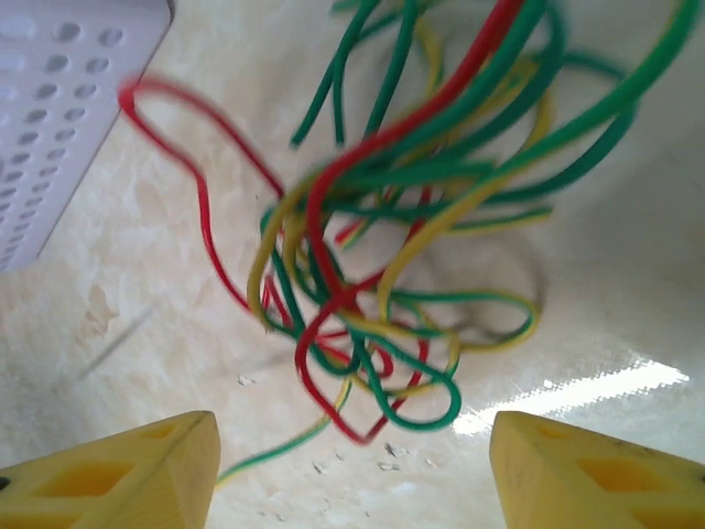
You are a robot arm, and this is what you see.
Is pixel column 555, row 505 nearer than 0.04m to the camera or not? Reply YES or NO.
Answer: NO.
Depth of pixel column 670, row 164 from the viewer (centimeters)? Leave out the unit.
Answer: 9.7
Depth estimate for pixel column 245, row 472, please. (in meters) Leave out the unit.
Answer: 0.234
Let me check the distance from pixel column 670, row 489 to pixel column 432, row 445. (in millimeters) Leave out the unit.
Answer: 104
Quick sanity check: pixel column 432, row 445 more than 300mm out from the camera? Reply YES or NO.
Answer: NO.
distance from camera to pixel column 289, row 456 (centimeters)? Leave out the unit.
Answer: 20.8
